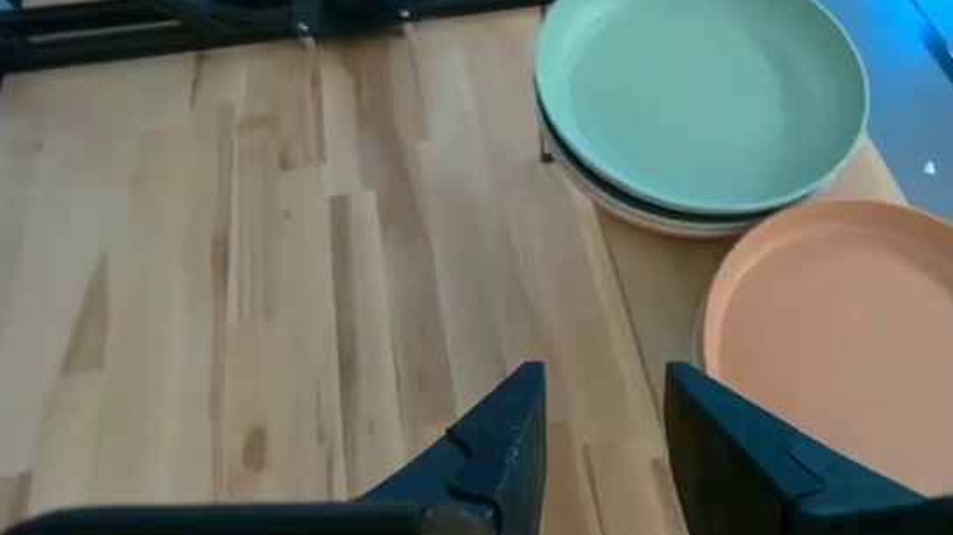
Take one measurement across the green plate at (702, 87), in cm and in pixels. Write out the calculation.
Actual span ≈ 19.2 cm
Edge pixels: (538, 91), (867, 91)
Span in pixels = 867 - 538 = 329 px
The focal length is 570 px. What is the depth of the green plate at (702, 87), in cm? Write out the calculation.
Distance = focal length * actual span / span in pixels = 570 * 19.2 / 329 = 33.3 cm
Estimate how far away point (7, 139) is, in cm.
54.8
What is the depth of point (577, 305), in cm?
48.9
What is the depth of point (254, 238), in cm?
50.8
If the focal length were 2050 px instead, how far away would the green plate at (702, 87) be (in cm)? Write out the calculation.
Distance = focal length * actual span / span in pixels = 2050 * 19.2 / 329 = 119.6 cm
